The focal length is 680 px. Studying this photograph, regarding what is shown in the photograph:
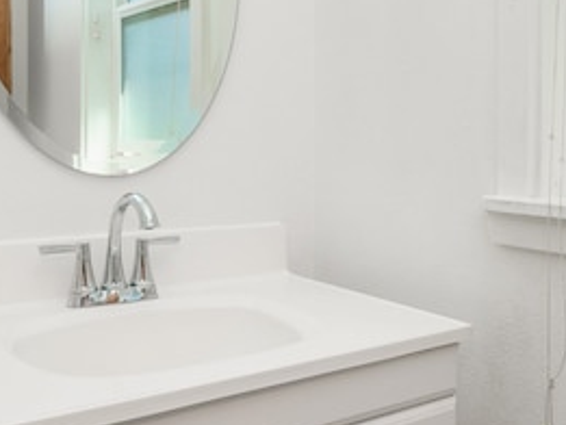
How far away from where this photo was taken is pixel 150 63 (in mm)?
1288

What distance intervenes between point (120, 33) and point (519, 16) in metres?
0.71

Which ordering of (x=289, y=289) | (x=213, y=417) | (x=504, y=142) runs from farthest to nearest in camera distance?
(x=289, y=289)
(x=504, y=142)
(x=213, y=417)

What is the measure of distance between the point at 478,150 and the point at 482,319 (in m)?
0.28

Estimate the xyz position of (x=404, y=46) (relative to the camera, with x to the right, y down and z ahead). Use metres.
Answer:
(0.23, -0.31, 1.27)

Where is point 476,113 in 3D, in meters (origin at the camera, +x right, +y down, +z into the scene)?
(0.33, -0.17, 1.14)

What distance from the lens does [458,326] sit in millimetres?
1032

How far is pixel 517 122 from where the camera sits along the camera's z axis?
108 centimetres

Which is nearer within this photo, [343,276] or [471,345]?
[471,345]

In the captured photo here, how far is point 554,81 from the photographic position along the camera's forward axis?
105cm

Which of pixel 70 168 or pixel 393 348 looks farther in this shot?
pixel 70 168

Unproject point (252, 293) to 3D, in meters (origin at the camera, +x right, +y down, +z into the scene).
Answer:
(-0.06, 0.15, 1.27)

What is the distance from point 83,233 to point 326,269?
0.54m

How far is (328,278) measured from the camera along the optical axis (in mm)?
1505

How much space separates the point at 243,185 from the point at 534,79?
0.61 meters

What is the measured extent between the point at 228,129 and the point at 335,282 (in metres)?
0.40

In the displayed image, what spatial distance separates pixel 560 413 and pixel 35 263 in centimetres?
87

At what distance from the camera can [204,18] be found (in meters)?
1.34

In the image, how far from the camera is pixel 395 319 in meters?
1.07

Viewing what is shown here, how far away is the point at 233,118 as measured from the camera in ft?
4.57

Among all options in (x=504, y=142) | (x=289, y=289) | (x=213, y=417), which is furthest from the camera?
(x=289, y=289)

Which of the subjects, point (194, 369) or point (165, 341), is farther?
point (165, 341)

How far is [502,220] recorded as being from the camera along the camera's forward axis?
1.10m
